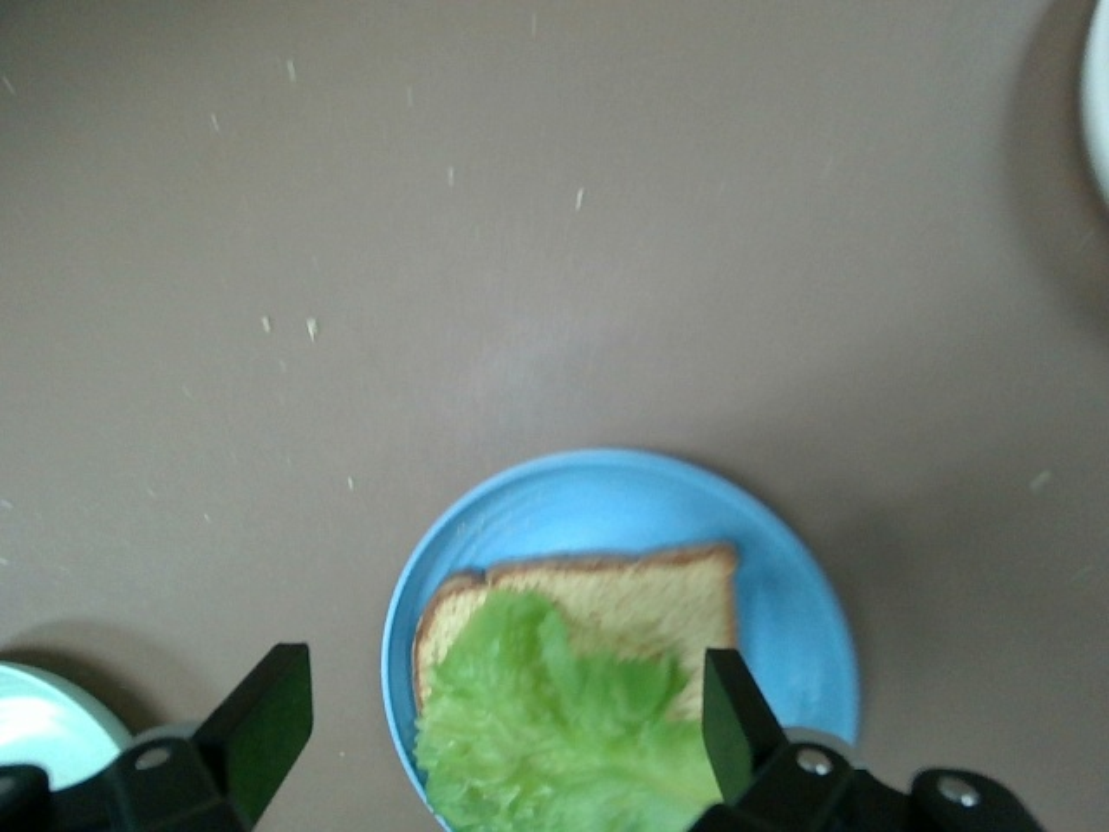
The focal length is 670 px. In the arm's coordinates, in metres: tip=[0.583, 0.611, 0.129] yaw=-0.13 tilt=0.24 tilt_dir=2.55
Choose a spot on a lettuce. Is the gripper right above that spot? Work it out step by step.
Lettuce: pixel (544, 737)
Spot straight below the gripper: (587, 566)
Gap right in the picture ≈ -0.014 m
Gap up in the picture ≈ -0.062 m
Picture right, in the arm's axes = (cos(yaw), sin(yaw)) = (cos(-0.13), sin(-0.13)) = (0.992, -0.130)
Picture up, in the arm's axes = (-sin(yaw), cos(yaw)) = (0.130, 0.992)
Move = gap right × picture right + gap up × picture up = -0.014 × (0.992, -0.130) + (-0.062) × (0.130, 0.992) = (-0.022, -0.060) m
Goal = tip + move = (0.583, 0.611) + (-0.022, -0.060) = (0.561, 0.551) m
Length of the move = √((-0.022)² + (-0.060)²) = 0.064 m
Lined up (within 0.02 m)? 0.064 ≥ 0.02, so no
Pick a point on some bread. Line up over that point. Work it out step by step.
Bread: pixel (633, 605)
Spot straight below the gripper: (587, 566)
Gap right in the picture ≈ 0.018 m
Gap up in the picture ≈ -0.015 m
Picture right, in the arm's axes = (cos(yaw), sin(yaw)) = (cos(-0.13), sin(-0.13)) = (0.992, -0.130)
Picture up, in the arm's axes = (-sin(yaw), cos(yaw)) = (0.130, 0.992)
Move = gap right × picture right + gap up × picture up = 0.018 × (0.992, -0.130) + (-0.015) × (0.130, 0.992) = (0.016, -0.017) m
Goal = tip + move = (0.583, 0.611) + (0.016, -0.017) = (0.599, 0.594) m
Length of the move = √(0.016² + (-0.017)²) = 0.023 m
Lined up before the move (within 0.02 m)? 0.023 ≥ 0.02, so no
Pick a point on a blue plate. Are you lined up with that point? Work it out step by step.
Blue plate: pixel (579, 501)
Spot straight below the gripper: (587, 566)
Gap right in the picture ≈ -0.005 m
Gap up in the picture ≈ 0.024 m
Picture right, in the arm's axes = (cos(yaw), sin(yaw)) = (cos(-0.13), sin(-0.13)) = (0.992, -0.130)
Picture up, in the arm's axes = (-sin(yaw), cos(yaw)) = (0.130, 0.992)
Move = gap right × picture right + gap up × picture up = -0.005 × (0.992, -0.130) + 0.024 × (0.130, 0.992) = (-0.002, 0.024) m
Goal = tip + move = (0.583, 0.611) + (-0.002, 0.024) = (0.581, 0.635) m
Length of the move = √((-0.002)² + 0.024²) = 0.024 m
Lined up (within 0.02 m)? 0.024 ≥ 0.02, so no
